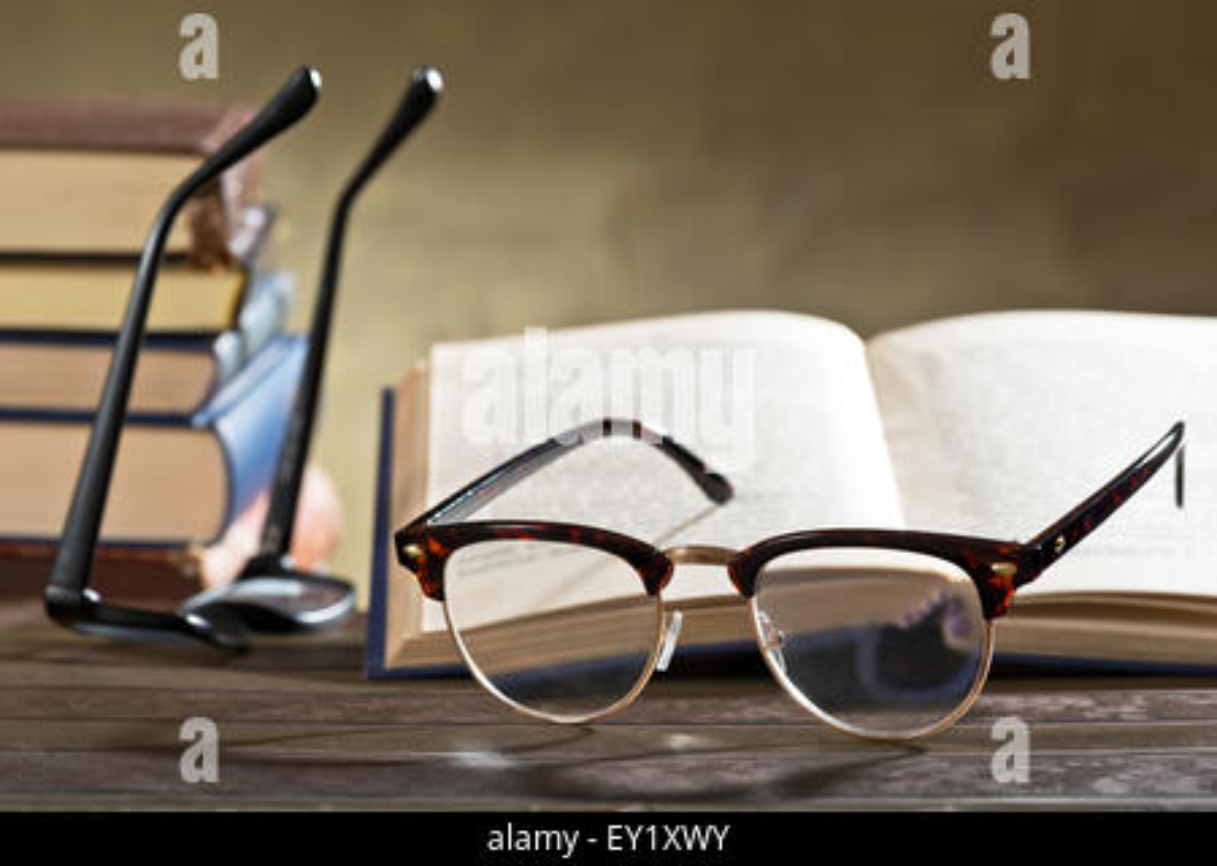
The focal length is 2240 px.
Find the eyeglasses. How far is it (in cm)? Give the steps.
Position in the image: (796, 594)
Edge pixels: (423, 588), (1180, 502)
Size in pixels = √((1180 - 423)² + (588 - 502)²) = 762 px
Physical size ≈ 17.3 cm
Distance from the camera = focal length · physical size / size in pixels = 2240 · 17.3 / 762 = 50.9 cm
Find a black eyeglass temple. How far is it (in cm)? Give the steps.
Position in the image: (133, 334)
Edge pixels: (47, 604), (301, 69)
Size in pixels = √((301 - 47)² + (604 - 69)²) = 592 px
Physical size ≈ 14.6 cm
Distance from the camera = focal length · physical size / size in pixels = 2240 · 14.6 / 592 = 55.2 cm
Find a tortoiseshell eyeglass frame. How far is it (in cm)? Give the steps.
Position in the image: (753, 561)
Edge pixels: (401, 529), (1180, 507)
Size in pixels = √((1180 - 401)² + (529 - 507)²) = 779 px
Physical size ≈ 17.0 cm
Distance from the camera = focal length · physical size / size in pixels = 2240 · 17.0 / 779 = 48.9 cm
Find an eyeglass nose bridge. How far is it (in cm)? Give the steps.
Position in the image: (707, 558)
Edge pixels: (661, 550), (739, 569)
Size in pixels = √((739 - 661)² + (569 - 550)²) = 80 px
Physical size ≈ 1.8 cm
Distance from the camera = focal length · physical size / size in pixels = 2240 · 1.8 / 80 = 50.4 cm
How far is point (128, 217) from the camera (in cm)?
64.0
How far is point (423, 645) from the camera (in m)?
0.530
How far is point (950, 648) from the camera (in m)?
0.508
